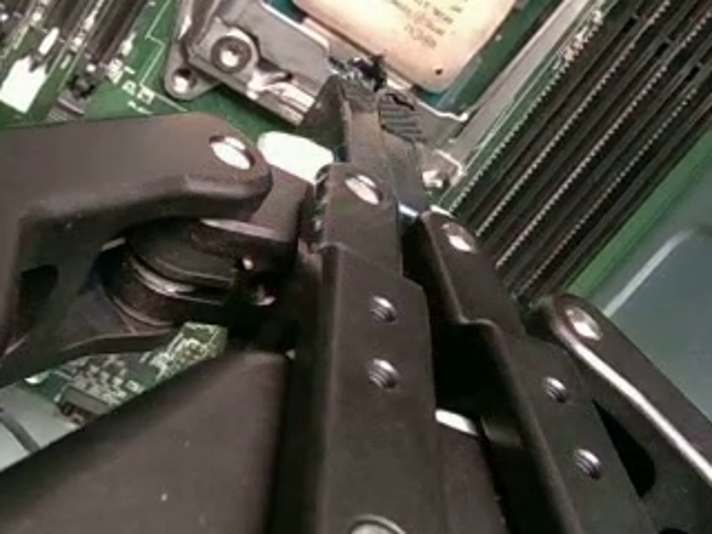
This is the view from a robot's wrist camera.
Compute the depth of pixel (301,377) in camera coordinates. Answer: Roughly 8.4 cm.
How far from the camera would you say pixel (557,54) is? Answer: Roughly 20.1 cm.
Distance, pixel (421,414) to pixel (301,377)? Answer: Roughly 1.2 cm.
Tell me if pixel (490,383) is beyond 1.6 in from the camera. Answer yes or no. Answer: Yes.
